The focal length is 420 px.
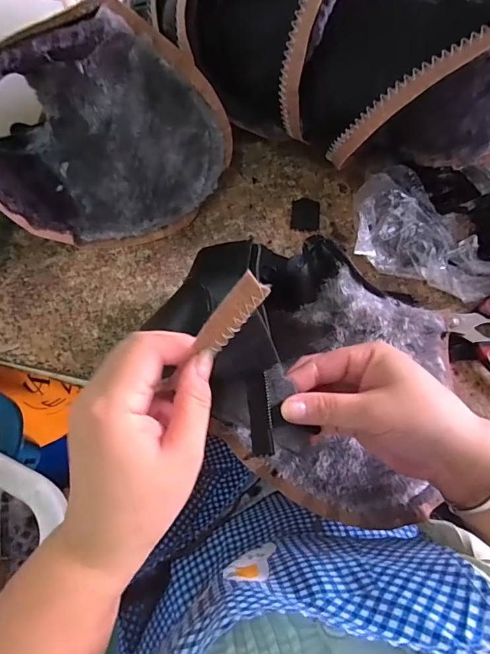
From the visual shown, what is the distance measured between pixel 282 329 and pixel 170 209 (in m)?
0.160

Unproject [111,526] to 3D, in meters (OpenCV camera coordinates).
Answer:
(-0.061, 0.091, 0.190)

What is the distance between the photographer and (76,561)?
0.638ft

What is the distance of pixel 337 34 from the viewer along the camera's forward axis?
0.356m

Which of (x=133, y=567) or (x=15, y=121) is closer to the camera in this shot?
(x=133, y=567)

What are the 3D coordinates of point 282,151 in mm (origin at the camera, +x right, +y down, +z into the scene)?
(41, -189, 450)

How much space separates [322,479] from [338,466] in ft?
0.050

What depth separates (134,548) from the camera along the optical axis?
19.9 cm

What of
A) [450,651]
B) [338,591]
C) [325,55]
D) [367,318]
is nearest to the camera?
[450,651]

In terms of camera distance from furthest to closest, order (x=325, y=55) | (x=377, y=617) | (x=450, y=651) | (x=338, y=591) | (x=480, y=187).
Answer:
(x=480, y=187) → (x=325, y=55) → (x=338, y=591) → (x=377, y=617) → (x=450, y=651)

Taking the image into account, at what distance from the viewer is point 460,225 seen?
1.364 ft

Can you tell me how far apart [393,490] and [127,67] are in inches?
15.84

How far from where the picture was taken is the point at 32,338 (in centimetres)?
38.4

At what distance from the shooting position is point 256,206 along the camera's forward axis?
0.427m

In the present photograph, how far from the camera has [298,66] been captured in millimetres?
322

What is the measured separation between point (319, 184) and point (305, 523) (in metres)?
0.329

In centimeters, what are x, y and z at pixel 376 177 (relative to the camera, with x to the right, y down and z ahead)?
(12.9, -14.8, 41.1)

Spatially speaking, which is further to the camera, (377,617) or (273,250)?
(273,250)

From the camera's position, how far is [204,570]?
1.225ft

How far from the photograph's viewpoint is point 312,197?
43.1 cm

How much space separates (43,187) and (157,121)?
0.127 meters

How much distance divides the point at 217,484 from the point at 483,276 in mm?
342

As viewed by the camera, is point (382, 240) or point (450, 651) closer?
point (450, 651)
